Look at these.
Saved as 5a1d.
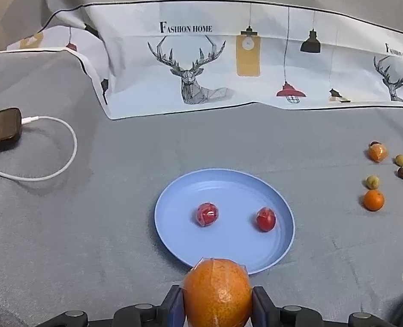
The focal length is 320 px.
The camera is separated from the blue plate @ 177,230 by 432 millimeters.
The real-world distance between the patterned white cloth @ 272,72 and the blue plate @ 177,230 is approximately 535 millimeters.
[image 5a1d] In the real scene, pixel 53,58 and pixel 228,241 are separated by 429 millimeters, point to point.
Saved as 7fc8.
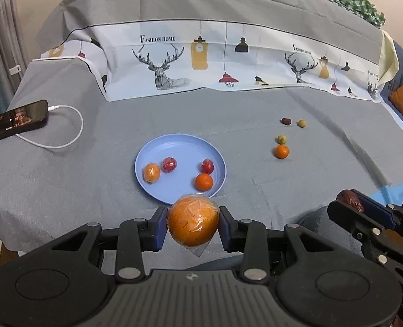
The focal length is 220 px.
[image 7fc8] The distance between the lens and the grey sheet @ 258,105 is 684 millimeters.
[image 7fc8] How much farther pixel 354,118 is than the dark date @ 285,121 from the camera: 99 millimeters.
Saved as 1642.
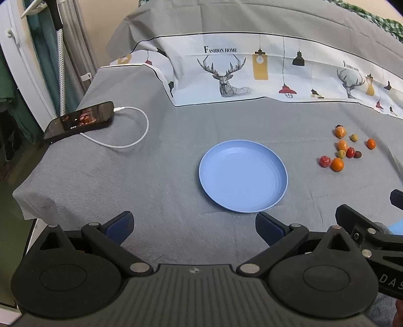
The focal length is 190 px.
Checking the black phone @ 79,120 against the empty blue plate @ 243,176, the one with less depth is the black phone.
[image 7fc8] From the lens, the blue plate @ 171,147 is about 508 millimeters away.
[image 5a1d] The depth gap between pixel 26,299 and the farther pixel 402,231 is 225 millimeters.
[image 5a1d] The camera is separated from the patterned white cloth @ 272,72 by 793 millimeters.
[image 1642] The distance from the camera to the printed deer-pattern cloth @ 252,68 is 634 millimeters.
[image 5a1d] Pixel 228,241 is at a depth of 428 millimeters.
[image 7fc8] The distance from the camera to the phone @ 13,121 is 274 millimeters.
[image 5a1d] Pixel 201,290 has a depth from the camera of 125 millimeters.
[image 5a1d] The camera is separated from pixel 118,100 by 686 millimeters.
